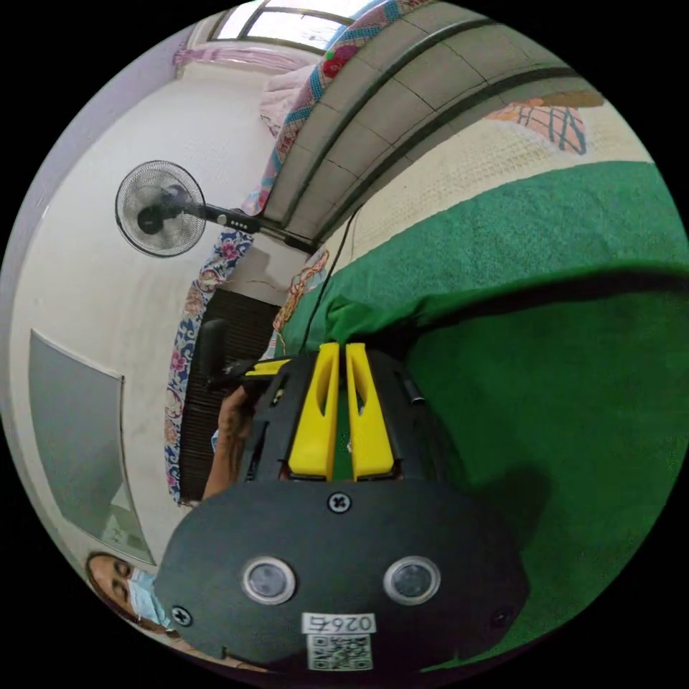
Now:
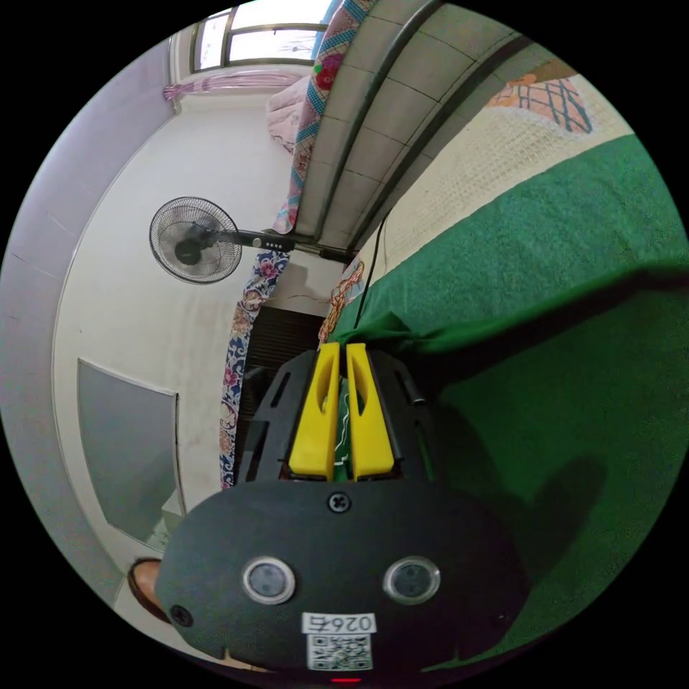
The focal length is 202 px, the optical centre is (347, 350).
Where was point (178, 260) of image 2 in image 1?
[139, 227]
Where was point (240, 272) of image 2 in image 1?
[200, 249]
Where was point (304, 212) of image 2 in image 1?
[276, 196]
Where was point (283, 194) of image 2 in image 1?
[257, 176]
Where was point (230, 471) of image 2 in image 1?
[175, 464]
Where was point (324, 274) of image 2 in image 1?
[286, 262]
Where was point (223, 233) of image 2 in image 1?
[190, 205]
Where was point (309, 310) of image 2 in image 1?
[265, 297]
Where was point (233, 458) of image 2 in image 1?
[178, 450]
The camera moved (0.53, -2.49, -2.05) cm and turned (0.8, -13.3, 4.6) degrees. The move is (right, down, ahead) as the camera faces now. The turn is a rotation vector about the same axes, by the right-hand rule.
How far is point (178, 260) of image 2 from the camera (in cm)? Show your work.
In image 1: (139, 227)
Lens distortion: too large to triangulate
Depth by eye: about 83.4 cm
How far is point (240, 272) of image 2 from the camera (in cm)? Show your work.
In image 1: (200, 249)
Lens distortion: too large to triangulate
Depth by eye: about 143.9 cm
